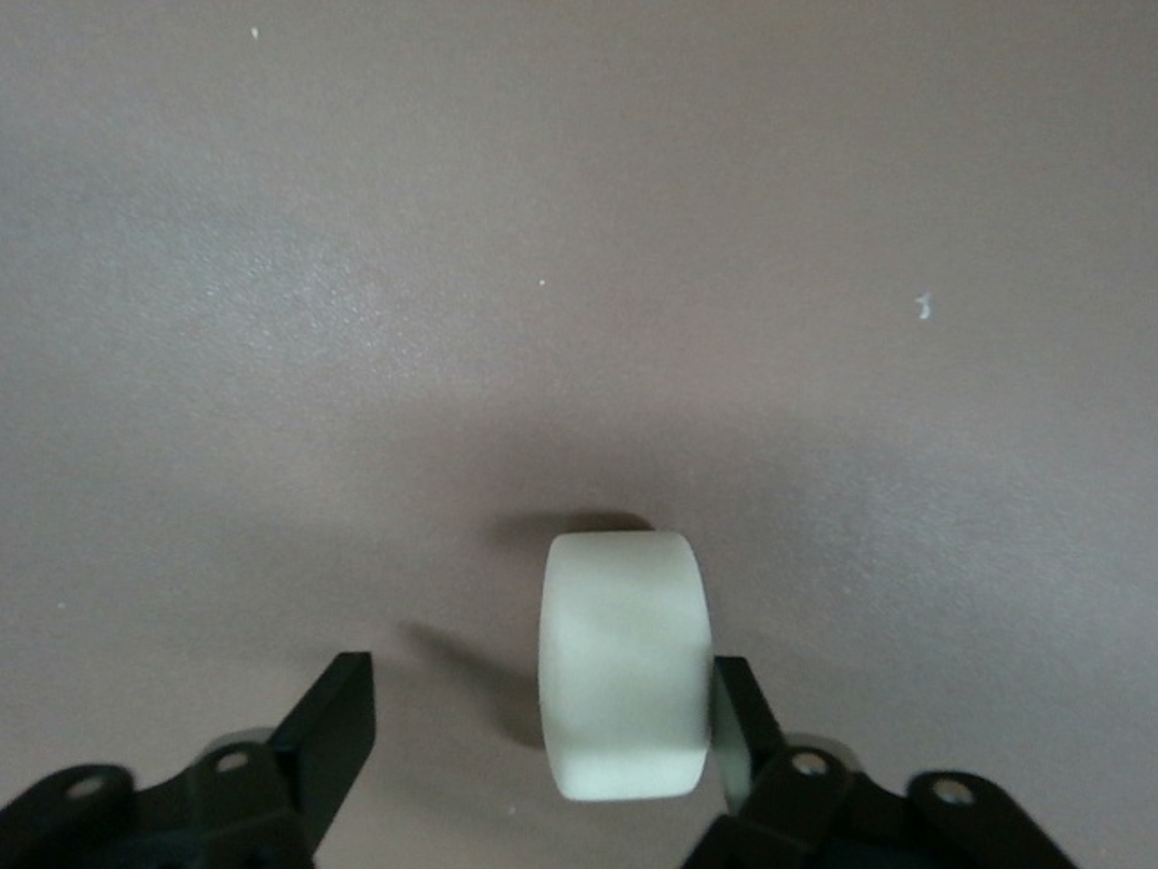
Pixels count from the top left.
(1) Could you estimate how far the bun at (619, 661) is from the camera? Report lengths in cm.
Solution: Around 14.1 cm
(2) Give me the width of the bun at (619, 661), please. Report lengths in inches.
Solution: Around 1.4 in
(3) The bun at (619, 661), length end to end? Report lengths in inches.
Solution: Around 2.2 in
